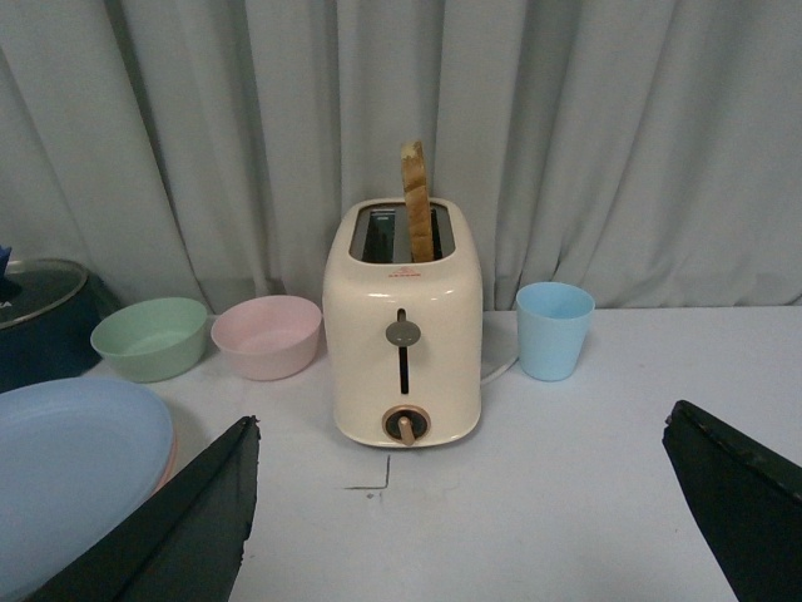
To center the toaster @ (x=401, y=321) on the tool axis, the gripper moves 0.9 centimeters left and 11.5 centimeters down.
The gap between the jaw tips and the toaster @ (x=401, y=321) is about 25.1 centimeters.
